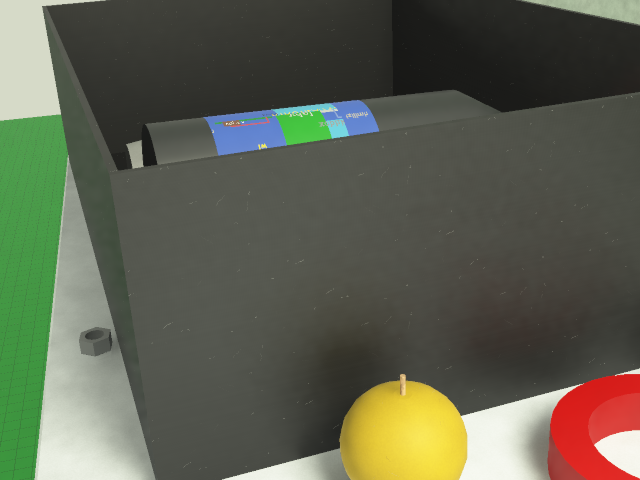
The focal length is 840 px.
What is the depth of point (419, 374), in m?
0.448
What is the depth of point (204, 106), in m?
0.967
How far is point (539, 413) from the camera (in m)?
0.468
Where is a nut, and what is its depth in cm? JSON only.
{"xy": [95, 341], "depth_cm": 54.6}
